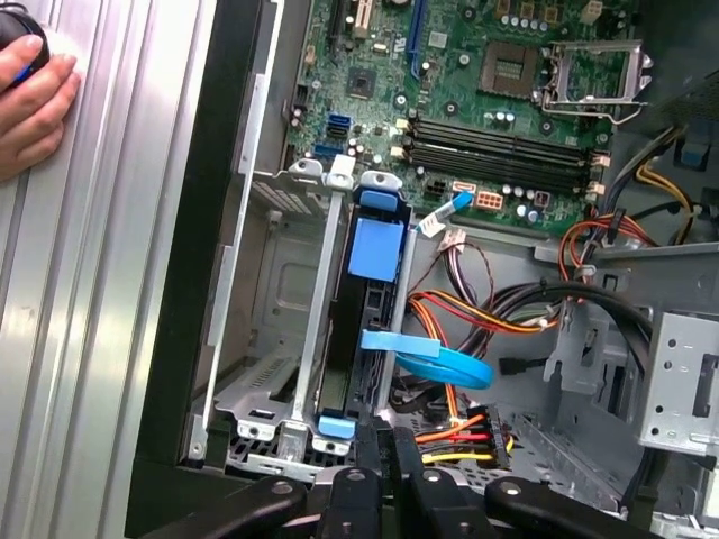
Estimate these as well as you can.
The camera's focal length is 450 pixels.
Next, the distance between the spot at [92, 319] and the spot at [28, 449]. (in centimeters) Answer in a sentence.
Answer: As the crow flies, the spot at [92, 319] to the spot at [28, 449] is 12.1 cm.
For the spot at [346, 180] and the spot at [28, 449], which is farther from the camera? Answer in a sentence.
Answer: Measured from the camera, the farther of the spot at [346, 180] and the spot at [28, 449] is the spot at [28, 449].
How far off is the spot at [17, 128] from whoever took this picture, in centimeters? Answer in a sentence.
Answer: From where the picture was taken, the spot at [17, 128] is about 33.3 cm away.
